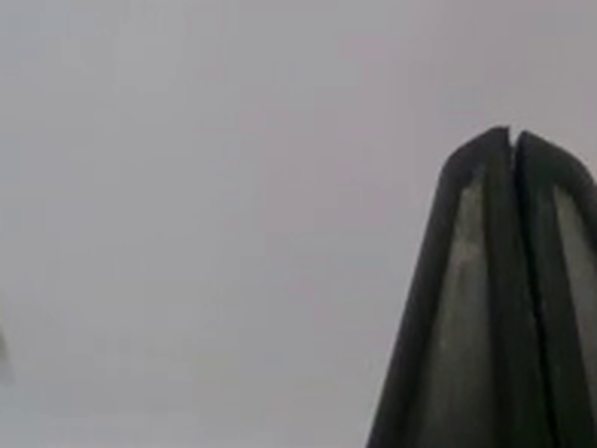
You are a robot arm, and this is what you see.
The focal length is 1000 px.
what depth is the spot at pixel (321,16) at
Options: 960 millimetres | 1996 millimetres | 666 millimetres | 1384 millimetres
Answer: 666 millimetres
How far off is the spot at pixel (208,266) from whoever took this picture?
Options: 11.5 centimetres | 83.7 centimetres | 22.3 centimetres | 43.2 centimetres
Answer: 83.7 centimetres
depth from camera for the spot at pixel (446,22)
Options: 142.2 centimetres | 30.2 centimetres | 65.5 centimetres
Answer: 65.5 centimetres
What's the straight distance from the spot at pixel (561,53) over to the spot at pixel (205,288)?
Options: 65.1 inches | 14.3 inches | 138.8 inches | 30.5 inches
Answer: 14.3 inches
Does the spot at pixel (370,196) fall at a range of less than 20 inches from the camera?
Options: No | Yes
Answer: No
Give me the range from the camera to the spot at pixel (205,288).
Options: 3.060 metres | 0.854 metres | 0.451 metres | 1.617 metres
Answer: 0.854 metres
